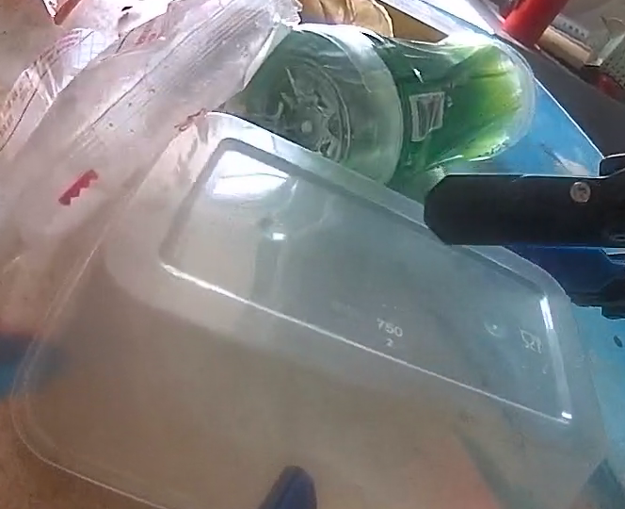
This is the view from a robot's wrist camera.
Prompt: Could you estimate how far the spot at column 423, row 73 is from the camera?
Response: 20.6 centimeters

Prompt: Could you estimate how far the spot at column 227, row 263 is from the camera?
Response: 18.6 centimeters

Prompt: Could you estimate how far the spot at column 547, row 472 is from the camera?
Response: 17.8 centimeters

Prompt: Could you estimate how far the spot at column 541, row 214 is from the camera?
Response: 12.2 centimeters

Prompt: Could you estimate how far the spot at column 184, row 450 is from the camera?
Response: 13.7 centimeters

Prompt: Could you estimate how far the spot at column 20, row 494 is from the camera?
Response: 11.1 centimeters

